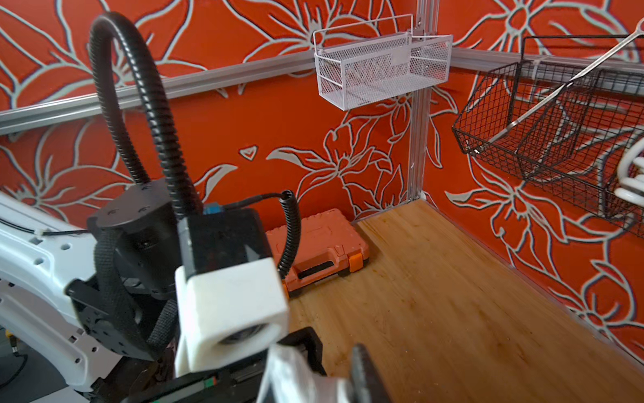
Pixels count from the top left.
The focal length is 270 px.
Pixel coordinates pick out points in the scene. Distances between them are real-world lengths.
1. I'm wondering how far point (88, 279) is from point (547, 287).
About 76.1 centimetres.
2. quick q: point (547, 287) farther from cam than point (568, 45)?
Yes.
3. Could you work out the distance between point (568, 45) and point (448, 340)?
About 50.1 centimetres.
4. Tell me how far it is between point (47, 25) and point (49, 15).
About 1.5 centimetres.
